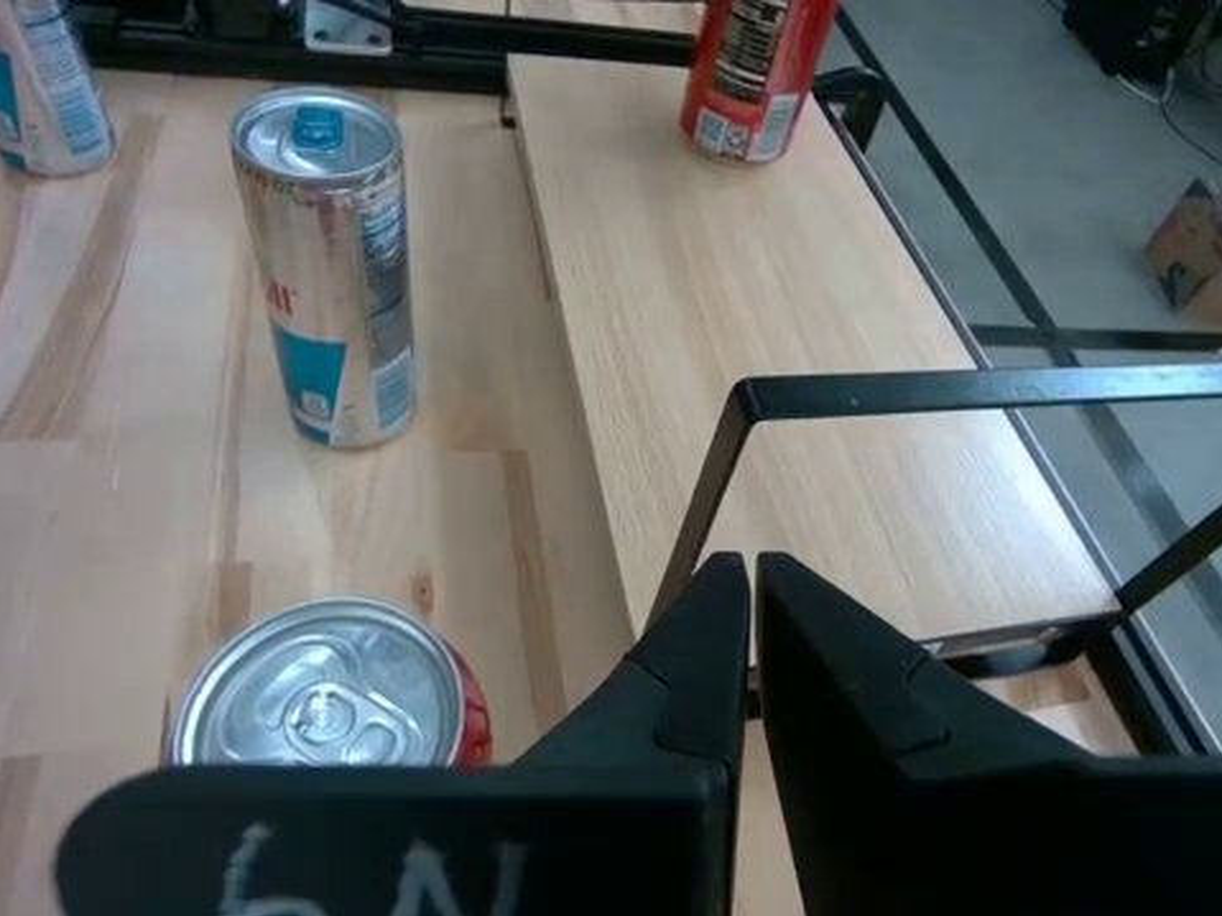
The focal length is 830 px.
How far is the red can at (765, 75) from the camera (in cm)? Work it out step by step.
Real size ≈ 6.3 cm
Endpoints: (696, 56), (809, 88)
Size in pixels = √((809 - 696)² + (88 - 56)²) = 117 px
Distance = focal length · real size / size in pixels = 830 · 6.3 / 117 = 44.7 cm
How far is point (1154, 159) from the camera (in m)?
2.66
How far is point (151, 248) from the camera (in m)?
0.40
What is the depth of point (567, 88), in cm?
48.8
